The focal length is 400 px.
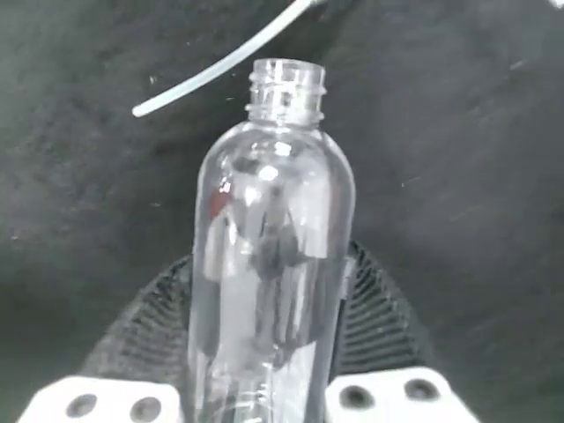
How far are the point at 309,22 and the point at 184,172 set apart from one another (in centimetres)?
6.3

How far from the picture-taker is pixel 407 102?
12.6 cm

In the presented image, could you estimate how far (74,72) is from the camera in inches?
5.31

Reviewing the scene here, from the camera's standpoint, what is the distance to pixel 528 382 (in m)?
0.133

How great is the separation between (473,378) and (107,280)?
0.426ft

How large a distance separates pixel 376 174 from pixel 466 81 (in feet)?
0.127

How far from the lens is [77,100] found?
0.446 feet

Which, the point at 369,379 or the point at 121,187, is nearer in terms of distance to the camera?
the point at 369,379

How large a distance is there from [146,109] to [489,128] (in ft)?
0.361

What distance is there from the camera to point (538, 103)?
123 mm

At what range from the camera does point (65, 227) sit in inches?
5.56

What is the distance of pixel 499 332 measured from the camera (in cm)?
13.2

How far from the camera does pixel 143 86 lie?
0.133 m

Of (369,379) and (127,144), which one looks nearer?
(369,379)

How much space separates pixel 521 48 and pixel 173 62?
108mm

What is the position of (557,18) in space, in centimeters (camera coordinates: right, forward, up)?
(8.4, 11.9, 5.6)

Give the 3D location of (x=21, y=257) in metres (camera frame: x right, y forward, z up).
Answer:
(-0.091, 0.144, -0.018)

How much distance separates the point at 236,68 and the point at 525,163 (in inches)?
3.77

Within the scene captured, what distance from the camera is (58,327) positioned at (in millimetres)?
146

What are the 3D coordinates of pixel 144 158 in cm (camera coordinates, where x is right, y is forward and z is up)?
(-4.5, 13.6, 1.6)
